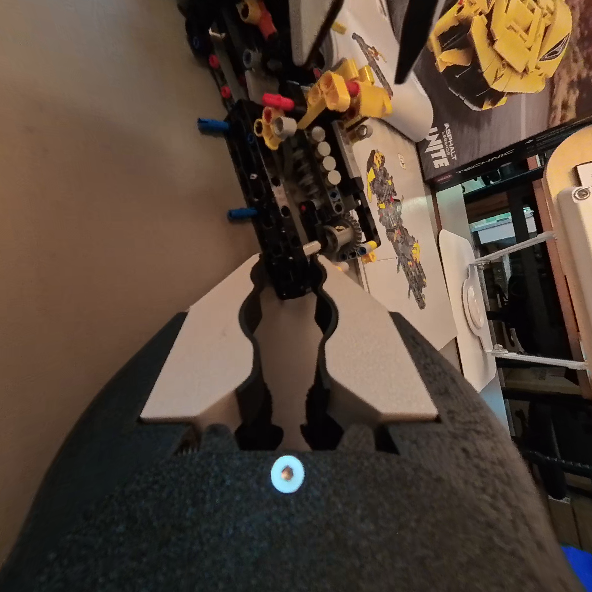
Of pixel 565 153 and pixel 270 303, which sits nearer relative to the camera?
pixel 270 303

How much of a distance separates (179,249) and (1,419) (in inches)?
3.08

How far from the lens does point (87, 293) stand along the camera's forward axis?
9.7cm

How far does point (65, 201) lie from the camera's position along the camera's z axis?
0.314 feet

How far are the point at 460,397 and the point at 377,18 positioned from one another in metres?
0.462

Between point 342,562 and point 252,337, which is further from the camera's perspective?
point 252,337

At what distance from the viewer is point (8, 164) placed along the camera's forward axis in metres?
0.086

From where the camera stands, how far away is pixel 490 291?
3.243m

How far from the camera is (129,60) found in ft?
0.384

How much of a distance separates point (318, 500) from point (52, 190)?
123mm

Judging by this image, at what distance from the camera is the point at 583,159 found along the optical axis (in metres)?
0.275

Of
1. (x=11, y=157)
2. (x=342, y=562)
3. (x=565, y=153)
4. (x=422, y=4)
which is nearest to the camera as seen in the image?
(x=342, y=562)

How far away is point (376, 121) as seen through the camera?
0.277 metres

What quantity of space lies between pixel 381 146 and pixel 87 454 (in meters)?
0.316

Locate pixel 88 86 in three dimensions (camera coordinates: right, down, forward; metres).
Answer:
(-0.083, -0.084, 0.105)

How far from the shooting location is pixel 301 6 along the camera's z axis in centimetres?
9.3

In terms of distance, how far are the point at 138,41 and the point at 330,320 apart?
6.05 inches

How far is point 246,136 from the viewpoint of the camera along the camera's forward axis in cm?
13.7

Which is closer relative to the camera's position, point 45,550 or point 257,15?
point 45,550

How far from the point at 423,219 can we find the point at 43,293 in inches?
14.02

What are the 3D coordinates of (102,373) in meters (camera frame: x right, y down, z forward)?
(-0.068, 0.027, 0.097)

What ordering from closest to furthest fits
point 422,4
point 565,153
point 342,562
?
point 342,562 → point 422,4 → point 565,153

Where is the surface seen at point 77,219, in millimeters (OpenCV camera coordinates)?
(-79, -28, 97)
